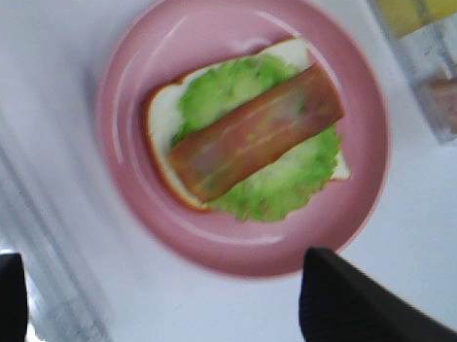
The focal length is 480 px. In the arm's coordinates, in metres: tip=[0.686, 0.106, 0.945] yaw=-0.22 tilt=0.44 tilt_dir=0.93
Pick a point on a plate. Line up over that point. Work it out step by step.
Plate: at (206, 23)
Where the gripper would land: (96, 215)
Offset right in the image ~ 0.075 m
Offset up in the image ~ 0.137 m
Image right, in the arm's axes = (cos(yaw), sin(yaw)) = (cos(-0.22), sin(-0.22)) = (0.976, -0.218)
Image up, in the arm's axes = (-sin(yaw), cos(yaw)) = (0.218, 0.976)
Move = offset right * image right + offset up * image up = 0.075 * (0.976, -0.218) + 0.137 * (0.218, 0.976) = (0.103, 0.117) m
Target = tip + move = (0.686, 0.106) + (0.103, 0.117) = (0.789, 0.223) m
Distance to move = sqrt(0.103**2 + 0.117**2) = 0.156 m
Lined up to begin with (within 0.02 m)? 0.156 >= 0.02, so no
